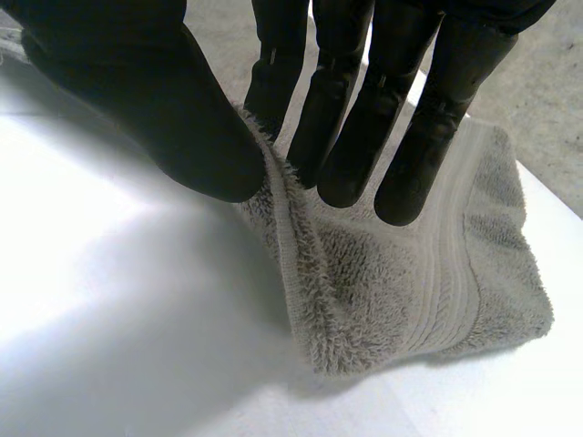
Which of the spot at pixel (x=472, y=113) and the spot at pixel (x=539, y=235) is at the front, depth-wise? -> That's the spot at pixel (x=539, y=235).
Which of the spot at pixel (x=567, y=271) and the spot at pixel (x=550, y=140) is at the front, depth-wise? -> That's the spot at pixel (x=567, y=271).
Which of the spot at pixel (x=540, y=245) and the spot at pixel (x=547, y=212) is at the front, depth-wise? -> That's the spot at pixel (x=540, y=245).
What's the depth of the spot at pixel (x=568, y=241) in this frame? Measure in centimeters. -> About 46.3 cm.
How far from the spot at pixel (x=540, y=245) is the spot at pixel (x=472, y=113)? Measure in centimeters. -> Somewhere around 28.0 cm.
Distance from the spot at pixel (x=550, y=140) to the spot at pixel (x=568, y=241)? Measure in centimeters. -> Straight line: 17.0 cm.
